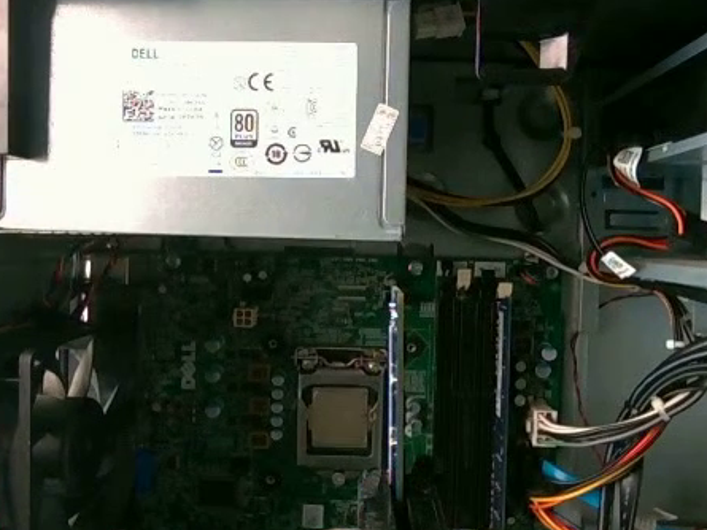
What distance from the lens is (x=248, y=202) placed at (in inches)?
7.87

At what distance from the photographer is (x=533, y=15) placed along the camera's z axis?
19.5 centimetres

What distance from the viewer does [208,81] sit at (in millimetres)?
199

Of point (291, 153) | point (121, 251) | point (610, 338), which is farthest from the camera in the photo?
point (610, 338)

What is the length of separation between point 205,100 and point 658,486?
1.084ft

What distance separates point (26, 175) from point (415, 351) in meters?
0.211

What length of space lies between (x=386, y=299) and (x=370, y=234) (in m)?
0.140

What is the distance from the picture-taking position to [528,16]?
19.5 centimetres

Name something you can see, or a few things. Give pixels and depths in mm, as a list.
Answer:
- CPU socket (336, 416): 339 mm
- darker memory stick (502, 391): 324 mm
- silver power supply (196, 110): 199 mm

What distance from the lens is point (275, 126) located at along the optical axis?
19.8cm

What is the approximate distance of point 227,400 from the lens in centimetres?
34.6

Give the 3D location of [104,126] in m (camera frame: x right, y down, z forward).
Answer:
(-0.080, -0.044, 0.200)

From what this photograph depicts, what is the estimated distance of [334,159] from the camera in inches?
7.81

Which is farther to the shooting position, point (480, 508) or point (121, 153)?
point (480, 508)

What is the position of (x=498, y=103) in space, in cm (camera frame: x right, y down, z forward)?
(7.9, -8.9, 34.4)

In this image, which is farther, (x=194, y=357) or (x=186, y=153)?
(x=194, y=357)

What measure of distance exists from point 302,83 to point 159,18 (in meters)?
0.050

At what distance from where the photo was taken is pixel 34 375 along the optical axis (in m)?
0.205
